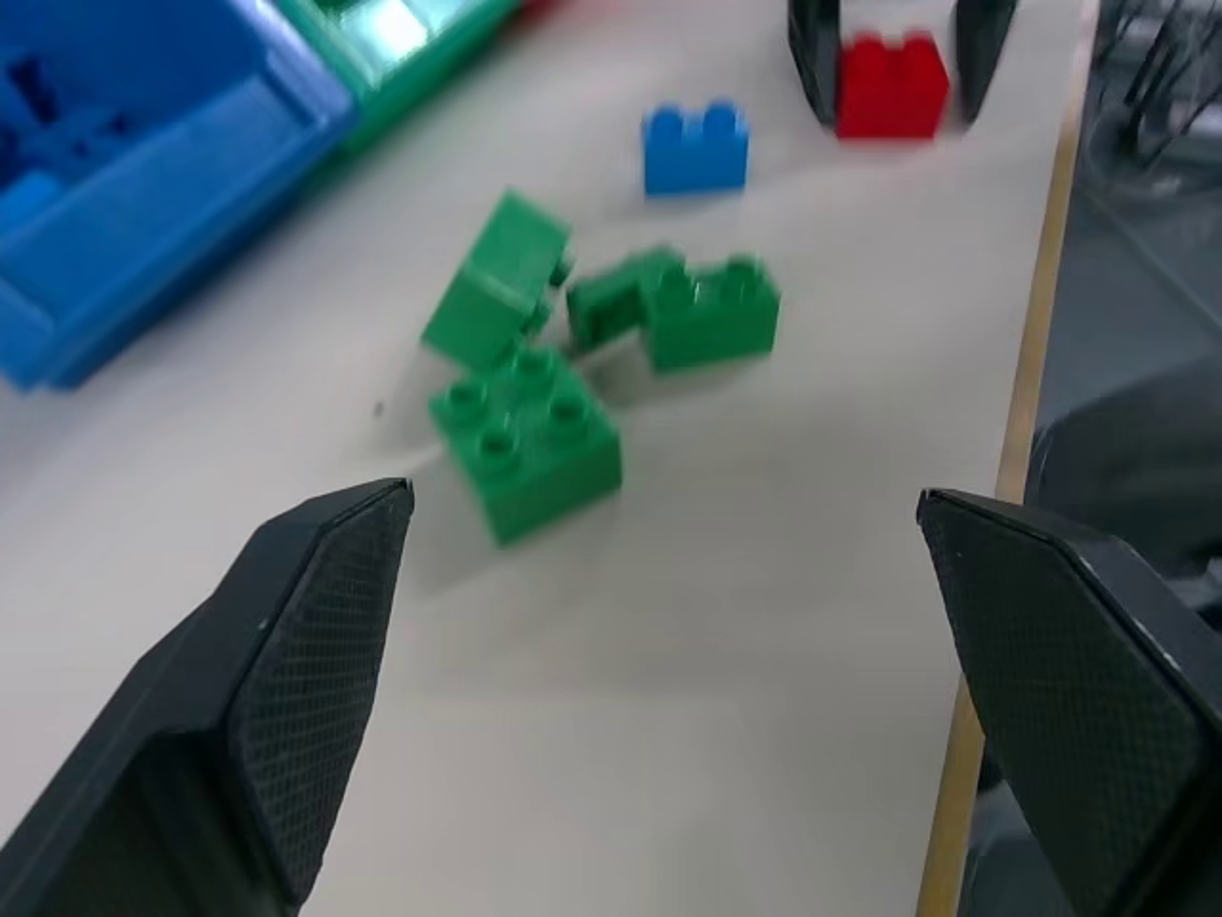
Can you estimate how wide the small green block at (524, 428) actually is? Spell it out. Three centimetres.
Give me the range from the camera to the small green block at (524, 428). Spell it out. Sixteen centimetres.
